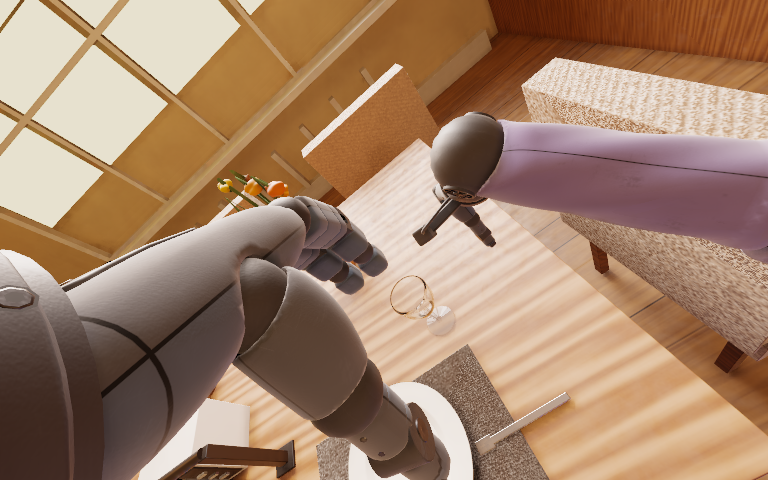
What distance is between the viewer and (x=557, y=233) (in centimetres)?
141.8

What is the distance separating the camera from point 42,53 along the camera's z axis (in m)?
1.872

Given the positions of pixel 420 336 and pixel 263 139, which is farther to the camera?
pixel 263 139

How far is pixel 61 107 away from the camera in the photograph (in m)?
2.050

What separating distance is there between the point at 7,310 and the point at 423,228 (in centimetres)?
27.9

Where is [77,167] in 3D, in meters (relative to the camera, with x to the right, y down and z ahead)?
(-2.372, -0.561, 2.283)

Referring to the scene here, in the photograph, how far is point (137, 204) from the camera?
8.878 ft

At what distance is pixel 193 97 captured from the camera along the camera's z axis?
2360 millimetres

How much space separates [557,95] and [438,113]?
218.8 cm

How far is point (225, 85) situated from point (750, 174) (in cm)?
292.3

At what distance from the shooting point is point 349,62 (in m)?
2.547

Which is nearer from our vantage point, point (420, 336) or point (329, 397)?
point (329, 397)

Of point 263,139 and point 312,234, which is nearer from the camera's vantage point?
point 312,234

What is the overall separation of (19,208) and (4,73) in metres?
1.037

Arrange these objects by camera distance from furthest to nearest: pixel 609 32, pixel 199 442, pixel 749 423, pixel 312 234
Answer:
1. pixel 609 32
2. pixel 199 442
3. pixel 749 423
4. pixel 312 234

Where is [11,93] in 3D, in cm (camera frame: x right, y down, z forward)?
(-244.4, -96.1, 193.6)

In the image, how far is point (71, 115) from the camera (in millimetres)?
2091

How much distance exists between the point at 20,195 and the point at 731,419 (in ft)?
12.511

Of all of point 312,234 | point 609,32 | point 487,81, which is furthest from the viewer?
point 487,81

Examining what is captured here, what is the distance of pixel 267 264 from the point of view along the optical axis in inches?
2.91

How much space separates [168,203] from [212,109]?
36.59 inches

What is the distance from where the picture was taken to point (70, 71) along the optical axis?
1.955 meters

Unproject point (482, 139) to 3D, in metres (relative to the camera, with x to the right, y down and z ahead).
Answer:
(0.078, -0.080, 0.234)
